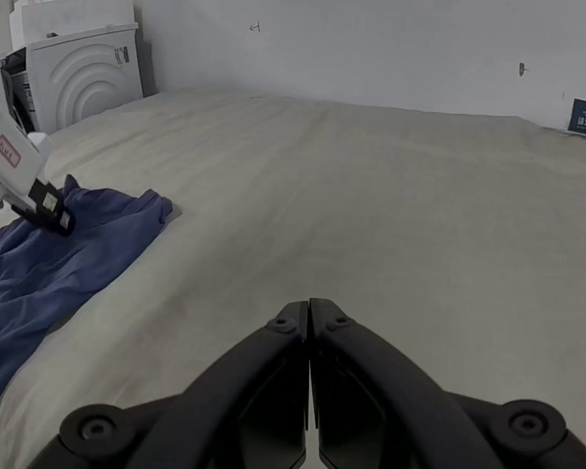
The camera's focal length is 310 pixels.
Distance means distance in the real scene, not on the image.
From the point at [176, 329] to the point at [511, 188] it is 53.6 cm.
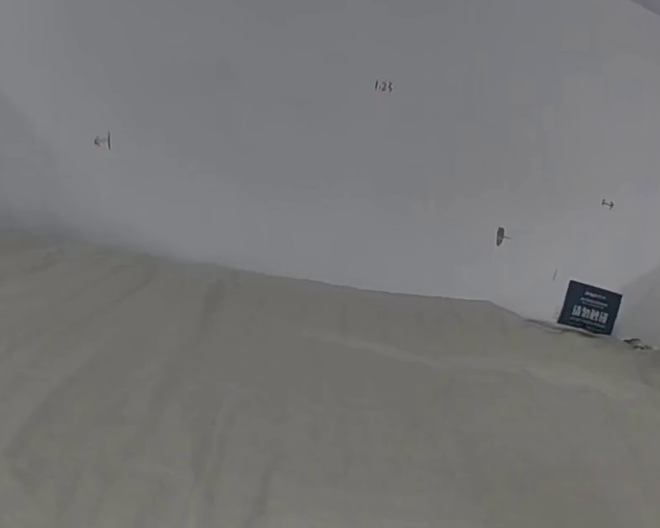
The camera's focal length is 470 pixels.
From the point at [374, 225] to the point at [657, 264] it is 79.7 cm.
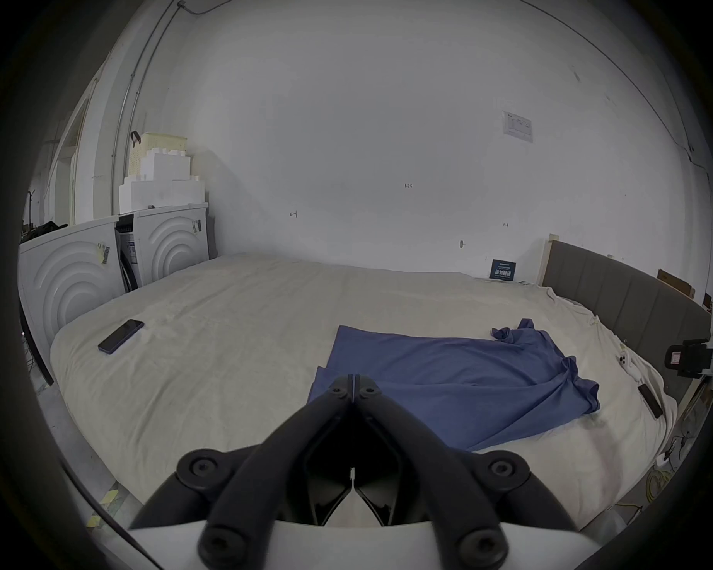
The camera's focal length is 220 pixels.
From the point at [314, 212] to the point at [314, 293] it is 62.3 cm.
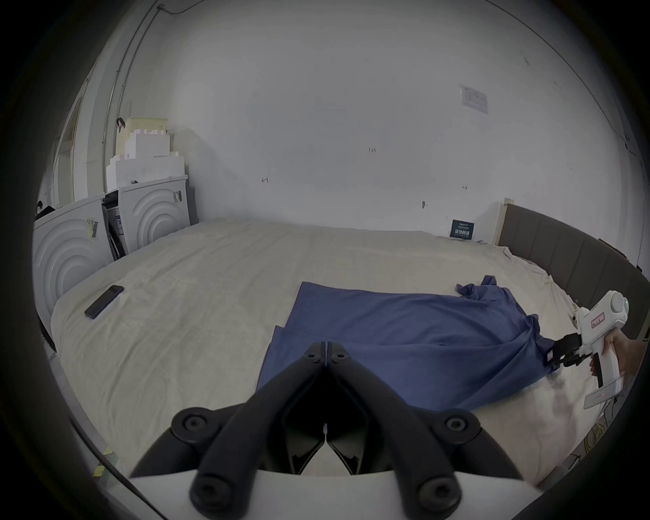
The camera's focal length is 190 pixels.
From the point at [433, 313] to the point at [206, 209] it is 152.4 cm.
